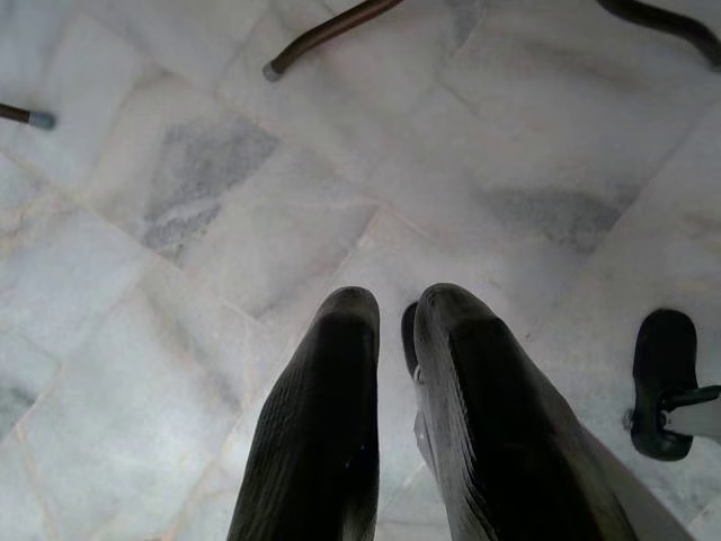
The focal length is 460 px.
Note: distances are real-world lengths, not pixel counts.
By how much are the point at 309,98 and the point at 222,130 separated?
14.5cm

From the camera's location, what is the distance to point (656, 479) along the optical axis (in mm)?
624

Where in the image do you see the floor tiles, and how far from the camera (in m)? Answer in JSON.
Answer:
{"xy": [168, 169], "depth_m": 0.724}

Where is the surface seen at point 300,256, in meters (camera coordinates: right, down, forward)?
(-0.095, -0.021, 0.692)

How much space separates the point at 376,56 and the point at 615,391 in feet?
1.94

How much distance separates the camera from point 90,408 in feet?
2.37

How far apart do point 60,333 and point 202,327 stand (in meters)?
0.24

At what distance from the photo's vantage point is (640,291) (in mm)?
632

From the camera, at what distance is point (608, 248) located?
0.64 metres

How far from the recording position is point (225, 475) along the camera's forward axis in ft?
2.26

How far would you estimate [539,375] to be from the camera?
0.224ft

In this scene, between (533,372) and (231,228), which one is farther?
(231,228)

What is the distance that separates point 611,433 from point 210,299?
1.986 feet

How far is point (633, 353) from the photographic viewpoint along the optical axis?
628 mm

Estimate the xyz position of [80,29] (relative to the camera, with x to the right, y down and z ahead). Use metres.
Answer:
(-0.481, -0.410, 0.778)

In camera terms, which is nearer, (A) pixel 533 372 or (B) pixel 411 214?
(A) pixel 533 372

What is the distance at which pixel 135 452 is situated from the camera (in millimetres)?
710

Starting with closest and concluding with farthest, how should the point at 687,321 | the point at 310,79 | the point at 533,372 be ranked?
the point at 533,372 < the point at 687,321 < the point at 310,79
